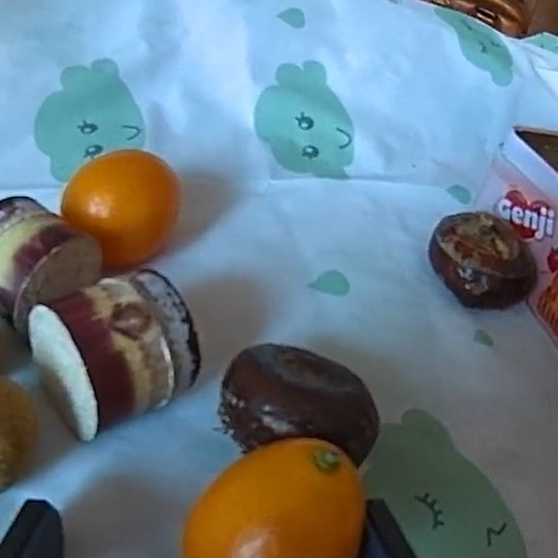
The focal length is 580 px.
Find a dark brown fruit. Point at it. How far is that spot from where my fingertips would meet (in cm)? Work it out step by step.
Where the fingertips would meet: at (201, 516), depth ≈ 13.1 cm
Dark brown fruit: at (300, 395), depth ≈ 12.3 cm
Forward = object depth − fingertip depth = 12.3 − 13.1 = -0.8 cm
Right of the fingertips ≈ 2.1 cm
Down from the fingertips ≈ -2.8 cm
Straight-line distance = √(forward² + right² + down²) = √((-0.8)² + 2.1² + (-2.8)²) = 3.6 cm
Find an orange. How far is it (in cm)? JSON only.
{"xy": [271, 537], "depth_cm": 9.3}
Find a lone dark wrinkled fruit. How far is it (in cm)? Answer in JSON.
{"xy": [482, 260], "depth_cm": 17.7}
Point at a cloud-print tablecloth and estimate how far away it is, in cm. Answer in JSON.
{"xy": [314, 31], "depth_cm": 23.3}
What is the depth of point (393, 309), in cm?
18.1
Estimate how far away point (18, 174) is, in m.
0.206
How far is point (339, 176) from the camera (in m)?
0.228
